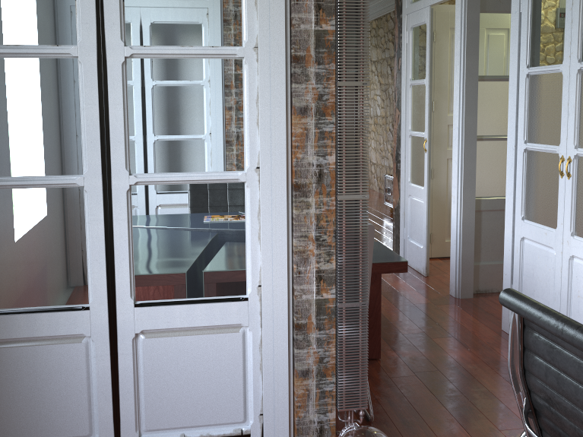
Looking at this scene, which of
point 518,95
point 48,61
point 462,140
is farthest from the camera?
point 462,140

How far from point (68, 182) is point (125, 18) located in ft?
1.91

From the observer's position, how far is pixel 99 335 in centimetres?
236

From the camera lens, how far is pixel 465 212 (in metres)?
4.85

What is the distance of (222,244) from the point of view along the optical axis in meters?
2.40

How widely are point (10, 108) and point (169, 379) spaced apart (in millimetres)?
1087

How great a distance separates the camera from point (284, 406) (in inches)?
98.9

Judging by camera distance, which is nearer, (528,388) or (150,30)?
(528,388)

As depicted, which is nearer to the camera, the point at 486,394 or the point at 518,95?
the point at 486,394

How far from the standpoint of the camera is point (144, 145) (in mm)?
2299

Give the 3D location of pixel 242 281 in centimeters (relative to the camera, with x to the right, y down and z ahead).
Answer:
(-18, 23, 244)

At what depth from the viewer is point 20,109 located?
7.25ft

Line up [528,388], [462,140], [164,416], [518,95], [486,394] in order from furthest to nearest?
[462,140] → [518,95] → [486,394] → [164,416] → [528,388]

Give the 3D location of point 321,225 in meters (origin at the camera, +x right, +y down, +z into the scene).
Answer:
(0.11, 0.02, 2.41)

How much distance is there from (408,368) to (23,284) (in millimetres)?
2134

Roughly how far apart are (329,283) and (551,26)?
212cm

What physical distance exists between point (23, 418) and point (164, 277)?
0.68 metres

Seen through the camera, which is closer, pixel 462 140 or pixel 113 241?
pixel 113 241

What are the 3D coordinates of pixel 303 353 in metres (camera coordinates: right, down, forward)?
(0.04, 0.49, 2.48)

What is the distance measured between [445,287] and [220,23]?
138 inches

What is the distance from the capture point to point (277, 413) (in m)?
2.51

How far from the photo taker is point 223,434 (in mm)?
2502

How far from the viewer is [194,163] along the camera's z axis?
2337 millimetres
